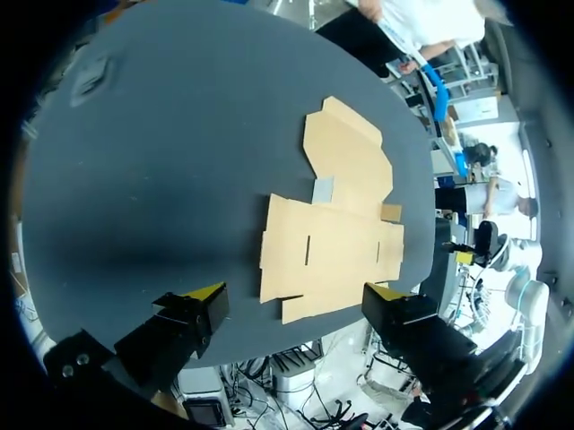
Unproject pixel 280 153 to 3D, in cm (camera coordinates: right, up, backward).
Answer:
(-2.1, 9.6, -25.5)

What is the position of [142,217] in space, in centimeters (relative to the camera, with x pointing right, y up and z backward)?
(-16.9, 0.4, -15.9)

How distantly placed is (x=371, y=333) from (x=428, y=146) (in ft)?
5.693

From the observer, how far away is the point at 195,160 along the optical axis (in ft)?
0.631

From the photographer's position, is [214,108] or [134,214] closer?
[134,214]

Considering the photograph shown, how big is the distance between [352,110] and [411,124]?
396 mm

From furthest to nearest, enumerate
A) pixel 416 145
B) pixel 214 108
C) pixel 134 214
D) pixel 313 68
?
pixel 416 145 > pixel 313 68 > pixel 214 108 > pixel 134 214

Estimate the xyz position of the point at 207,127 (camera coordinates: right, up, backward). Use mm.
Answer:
(-109, 118, -198)

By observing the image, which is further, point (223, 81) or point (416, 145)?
point (416, 145)

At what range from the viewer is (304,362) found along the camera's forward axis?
2.986ft

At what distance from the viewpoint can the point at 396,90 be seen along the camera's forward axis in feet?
7.089

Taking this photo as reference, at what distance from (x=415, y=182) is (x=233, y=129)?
56.1cm

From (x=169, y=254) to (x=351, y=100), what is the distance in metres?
0.442

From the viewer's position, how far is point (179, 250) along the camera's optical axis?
0.602 ft

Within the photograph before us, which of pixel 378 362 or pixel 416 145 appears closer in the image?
pixel 416 145

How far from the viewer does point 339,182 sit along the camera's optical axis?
31.6cm

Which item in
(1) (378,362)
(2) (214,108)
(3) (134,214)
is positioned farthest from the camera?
(1) (378,362)

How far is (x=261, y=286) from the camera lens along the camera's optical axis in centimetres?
22.1

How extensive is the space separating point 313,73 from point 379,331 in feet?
1.352

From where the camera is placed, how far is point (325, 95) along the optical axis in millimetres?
305

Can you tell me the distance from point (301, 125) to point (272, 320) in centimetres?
30.0

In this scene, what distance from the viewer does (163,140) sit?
0.169 meters

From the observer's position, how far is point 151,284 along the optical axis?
0.161 metres
